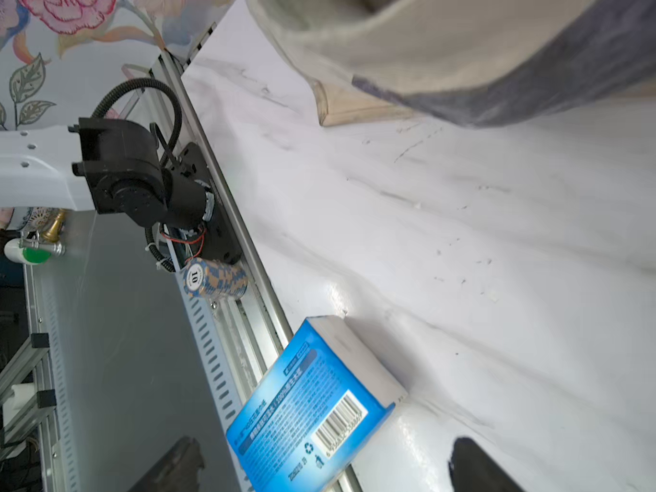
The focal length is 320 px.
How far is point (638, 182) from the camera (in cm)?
21.9
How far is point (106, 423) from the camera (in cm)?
49.8
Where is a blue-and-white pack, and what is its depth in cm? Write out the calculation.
Location: (326, 396)
Endpoints: (260, 383), (352, 459)
Span in pixels = sqrt((352 - 260)**2 + (459 - 383)**2) = 119 px
Actual span ~ 9.2 cm
Distance from the camera = focal length * actual span / span in pixels = 320 * 9.2 / 119 = 24.7 cm
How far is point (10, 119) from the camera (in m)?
0.52
